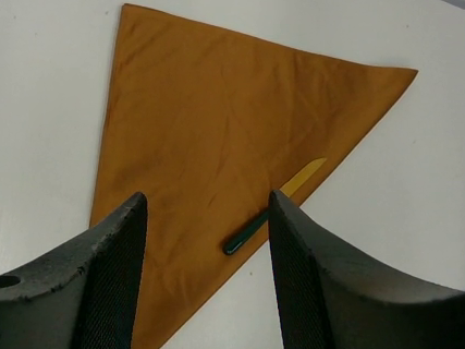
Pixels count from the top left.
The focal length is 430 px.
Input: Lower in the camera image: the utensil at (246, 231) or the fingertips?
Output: the utensil at (246, 231)
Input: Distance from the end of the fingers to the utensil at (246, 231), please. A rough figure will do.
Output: ~38 centimeters
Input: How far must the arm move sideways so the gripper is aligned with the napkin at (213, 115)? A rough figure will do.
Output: right by 1 centimeter
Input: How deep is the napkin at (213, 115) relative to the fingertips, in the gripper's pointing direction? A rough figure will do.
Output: ~29 centimeters
